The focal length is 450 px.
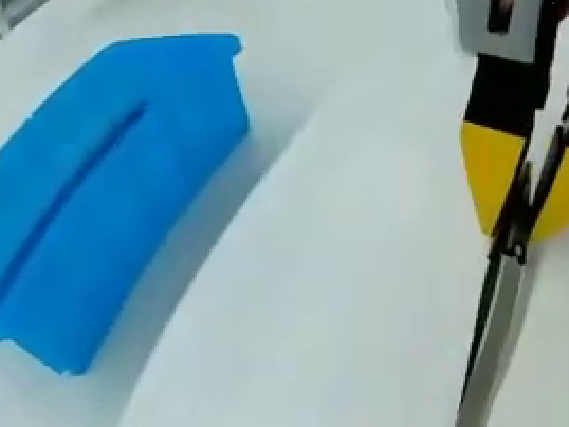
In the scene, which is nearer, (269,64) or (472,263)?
(472,263)

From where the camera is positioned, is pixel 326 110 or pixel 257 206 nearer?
pixel 257 206

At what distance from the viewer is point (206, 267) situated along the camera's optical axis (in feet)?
0.619

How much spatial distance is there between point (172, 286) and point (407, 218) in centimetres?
10.3

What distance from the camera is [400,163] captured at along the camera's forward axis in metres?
0.196

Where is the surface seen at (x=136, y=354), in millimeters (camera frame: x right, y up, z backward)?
(-64, -53, -171)

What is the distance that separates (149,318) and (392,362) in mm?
103

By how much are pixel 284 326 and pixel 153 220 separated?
0.079 m

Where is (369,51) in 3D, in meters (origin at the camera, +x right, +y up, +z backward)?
(0.048, 0.104, -0.272)

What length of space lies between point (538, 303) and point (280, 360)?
0.094m

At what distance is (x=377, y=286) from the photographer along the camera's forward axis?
0.159 meters

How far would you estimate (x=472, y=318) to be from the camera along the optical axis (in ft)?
0.456

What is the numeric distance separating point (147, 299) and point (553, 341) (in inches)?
6.39

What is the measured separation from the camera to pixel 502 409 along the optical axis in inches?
4.57

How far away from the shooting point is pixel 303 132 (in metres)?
0.230

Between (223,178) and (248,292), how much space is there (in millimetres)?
70

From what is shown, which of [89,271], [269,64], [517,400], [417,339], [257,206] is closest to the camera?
[517,400]

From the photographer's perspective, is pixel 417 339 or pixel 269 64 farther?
pixel 269 64

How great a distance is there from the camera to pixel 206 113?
208 millimetres

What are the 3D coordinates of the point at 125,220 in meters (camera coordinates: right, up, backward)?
(-0.068, -0.002, -0.181)

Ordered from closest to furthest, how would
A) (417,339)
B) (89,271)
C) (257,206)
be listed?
(417,339) < (89,271) < (257,206)

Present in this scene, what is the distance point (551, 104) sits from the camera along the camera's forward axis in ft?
0.657

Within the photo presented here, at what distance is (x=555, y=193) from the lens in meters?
0.119
